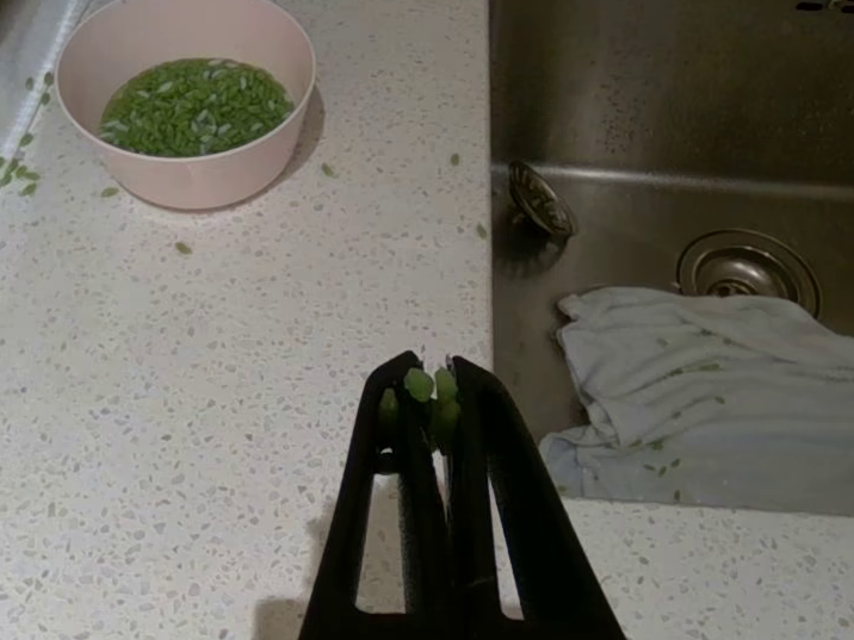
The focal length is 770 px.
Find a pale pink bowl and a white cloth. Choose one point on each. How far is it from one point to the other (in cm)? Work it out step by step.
Pale pink bowl: pixel (181, 22), depth: about 39.0 cm
White cloth: pixel (759, 411), depth: about 57.2 cm
Offset across the image: about 43.8 cm
Depth offset = 57.2 - 39.0 = 18.2 cm
Straight-line distance = sqrt(offset across the image^2 + depth offset^2) = sqrt(43.8^2 + 18.2^2) = 47.4 cm
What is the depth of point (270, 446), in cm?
33.3
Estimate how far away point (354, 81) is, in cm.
41.5
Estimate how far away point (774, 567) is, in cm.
30.3
